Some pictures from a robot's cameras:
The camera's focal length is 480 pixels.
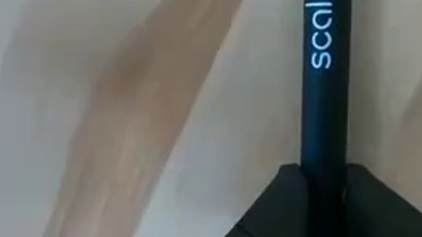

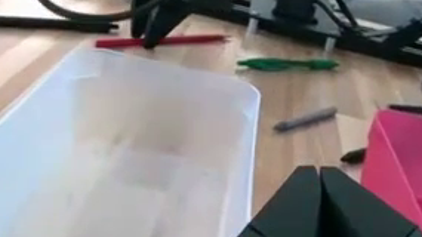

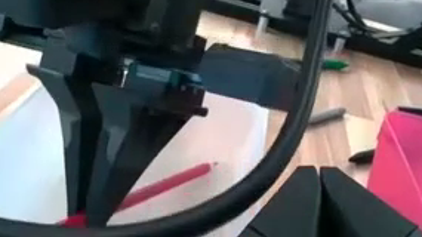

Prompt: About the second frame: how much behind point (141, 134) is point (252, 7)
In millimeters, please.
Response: 288 millimeters

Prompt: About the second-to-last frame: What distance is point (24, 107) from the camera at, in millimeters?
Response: 272 millimeters

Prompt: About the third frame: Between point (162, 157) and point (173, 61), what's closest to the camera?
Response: point (173, 61)

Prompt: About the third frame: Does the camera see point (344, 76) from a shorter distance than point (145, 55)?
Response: nope

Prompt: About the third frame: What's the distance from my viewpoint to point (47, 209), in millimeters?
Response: 293 millimeters

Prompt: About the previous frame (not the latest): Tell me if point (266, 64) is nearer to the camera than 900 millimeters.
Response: yep

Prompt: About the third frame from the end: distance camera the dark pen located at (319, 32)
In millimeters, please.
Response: 94 millimeters

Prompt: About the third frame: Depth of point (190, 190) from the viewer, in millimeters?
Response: 331 millimeters

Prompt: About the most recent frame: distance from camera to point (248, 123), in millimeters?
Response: 349 millimeters

